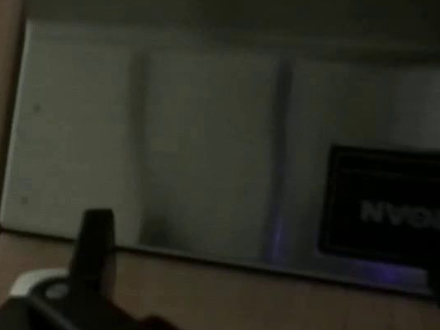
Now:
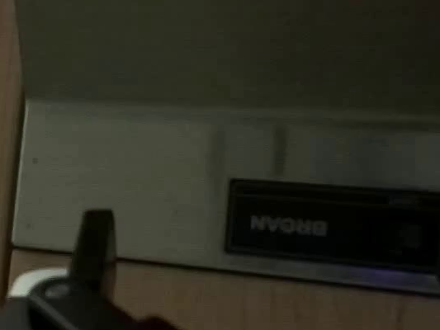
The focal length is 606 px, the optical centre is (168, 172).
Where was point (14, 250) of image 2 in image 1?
[2, 234]
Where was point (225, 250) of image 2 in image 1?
[320, 250]
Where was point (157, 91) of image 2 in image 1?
[223, 10]
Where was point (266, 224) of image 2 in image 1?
[385, 215]
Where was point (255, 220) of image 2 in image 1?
[368, 208]
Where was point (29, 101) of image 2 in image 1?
[31, 23]
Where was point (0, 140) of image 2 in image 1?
out of view
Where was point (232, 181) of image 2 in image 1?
[334, 149]
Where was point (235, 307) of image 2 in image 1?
out of view
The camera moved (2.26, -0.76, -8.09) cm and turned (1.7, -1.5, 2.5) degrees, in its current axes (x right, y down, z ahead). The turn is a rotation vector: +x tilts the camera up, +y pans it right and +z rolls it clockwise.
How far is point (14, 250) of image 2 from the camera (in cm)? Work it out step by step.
In image 1: (2, 234)
Lens distortion: small
Without the rotation = (2, 234) rotated by (-1.7, 1.5, -2.5) degrees = (22, 259)
Shift in y = 259 - 250 = 9 px, too small to triangulate
Estimated depth: about 27.4 cm
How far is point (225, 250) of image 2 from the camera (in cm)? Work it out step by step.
In image 1: (320, 250)
Lens distortion: small
Without the rotation = (320, 250) rotated by (-1.7, 1.5, -2.5) degrees = (341, 262)
Shift in x = 341 - 225 = 116 px
Pixels from centre = 341 - 168 = 173 px
Depth = (focal length * move right - pixels from centre * move ahead) / shift = (606 * 2.26 - 173 * (-8.09)) / 116 = (1369.56 - (-1399.57)) / 116 = 2769.13 / 116 = 23.9 cm
